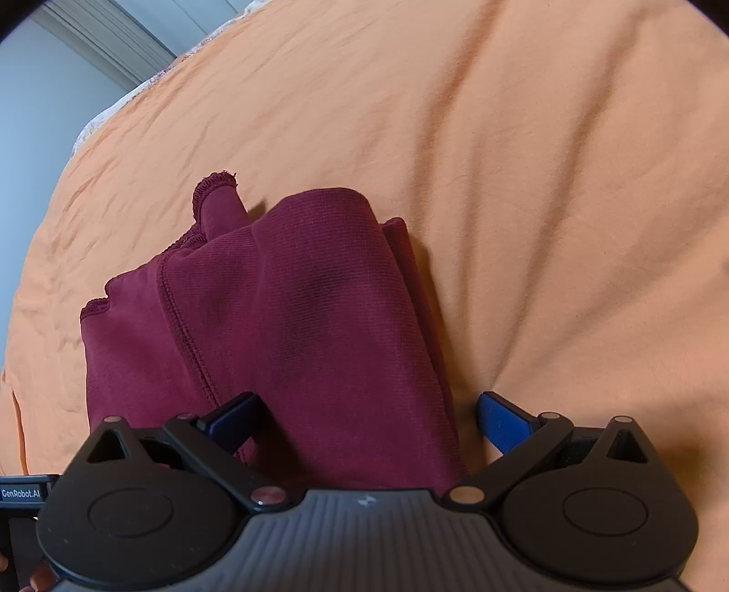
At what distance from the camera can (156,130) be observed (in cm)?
33.5

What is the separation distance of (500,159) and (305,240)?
0.290 ft

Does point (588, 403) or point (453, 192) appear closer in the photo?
point (588, 403)

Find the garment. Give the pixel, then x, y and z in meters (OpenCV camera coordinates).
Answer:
[295, 328], at (-0.025, 0.002, 0.118)

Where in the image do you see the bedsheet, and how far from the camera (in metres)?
[524,181], 0.119 metres

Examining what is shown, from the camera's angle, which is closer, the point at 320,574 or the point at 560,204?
the point at 320,574

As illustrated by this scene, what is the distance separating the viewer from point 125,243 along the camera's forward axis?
0.937ft

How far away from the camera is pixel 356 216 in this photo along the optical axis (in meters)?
0.113

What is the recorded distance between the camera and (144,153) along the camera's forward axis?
0.332 metres

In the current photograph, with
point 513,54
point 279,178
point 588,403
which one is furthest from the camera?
point 279,178

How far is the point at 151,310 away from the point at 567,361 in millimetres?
214

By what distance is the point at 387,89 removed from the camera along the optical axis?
16.5cm

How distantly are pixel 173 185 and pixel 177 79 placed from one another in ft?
0.948

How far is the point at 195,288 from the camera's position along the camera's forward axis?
148mm

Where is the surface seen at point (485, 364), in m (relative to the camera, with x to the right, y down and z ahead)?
(0.044, 0.016, 0.122)

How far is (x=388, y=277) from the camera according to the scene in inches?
4.40

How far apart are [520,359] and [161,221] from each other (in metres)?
0.301

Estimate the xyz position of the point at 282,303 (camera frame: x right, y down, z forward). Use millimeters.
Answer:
(-30, -6, 117)

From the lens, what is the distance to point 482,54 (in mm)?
134
